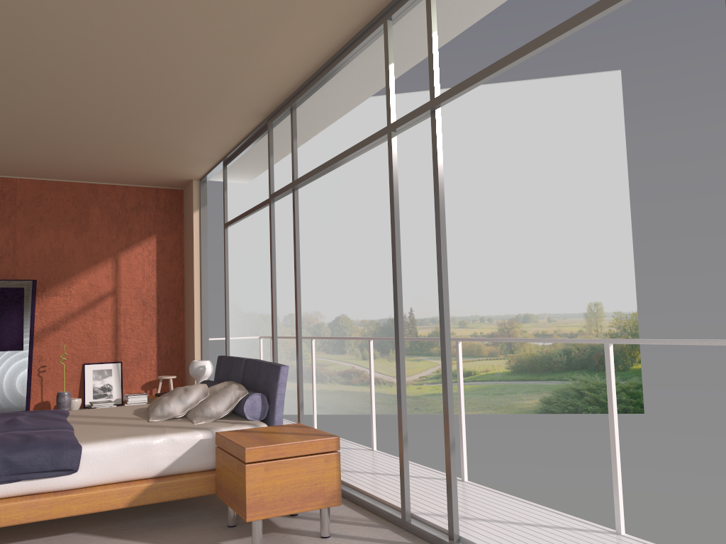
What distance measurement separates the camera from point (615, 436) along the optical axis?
3286mm

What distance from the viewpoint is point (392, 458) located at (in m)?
5.26

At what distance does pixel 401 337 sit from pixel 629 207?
2175cm

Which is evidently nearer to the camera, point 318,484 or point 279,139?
point 318,484

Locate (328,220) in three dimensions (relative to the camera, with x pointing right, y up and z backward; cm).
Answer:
(-139, 208, -2546)

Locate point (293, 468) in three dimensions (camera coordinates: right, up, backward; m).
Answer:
(-0.38, -1.09, -3.48)

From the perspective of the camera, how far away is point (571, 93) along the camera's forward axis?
78.2 feet

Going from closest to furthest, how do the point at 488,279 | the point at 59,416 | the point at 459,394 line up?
the point at 459,394 < the point at 59,416 < the point at 488,279

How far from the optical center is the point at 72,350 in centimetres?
789

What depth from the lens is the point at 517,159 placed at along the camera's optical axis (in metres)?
24.1

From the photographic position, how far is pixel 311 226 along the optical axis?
83.9 ft

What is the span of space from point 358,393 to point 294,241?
19976mm

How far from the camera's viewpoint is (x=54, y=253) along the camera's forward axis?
7.89 m

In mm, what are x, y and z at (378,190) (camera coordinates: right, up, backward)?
(637, 3270, -25108)

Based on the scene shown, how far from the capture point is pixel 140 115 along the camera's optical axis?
18.7 feet

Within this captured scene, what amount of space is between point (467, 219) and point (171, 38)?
20766 millimetres

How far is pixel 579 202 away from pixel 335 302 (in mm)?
10067

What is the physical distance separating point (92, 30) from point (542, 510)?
4.11 metres

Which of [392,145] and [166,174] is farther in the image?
[166,174]

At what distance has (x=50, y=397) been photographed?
7.73m

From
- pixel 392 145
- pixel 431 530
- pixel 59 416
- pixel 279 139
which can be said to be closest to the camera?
pixel 431 530

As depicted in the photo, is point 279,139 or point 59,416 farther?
point 279,139

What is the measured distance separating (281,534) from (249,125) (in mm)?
3860
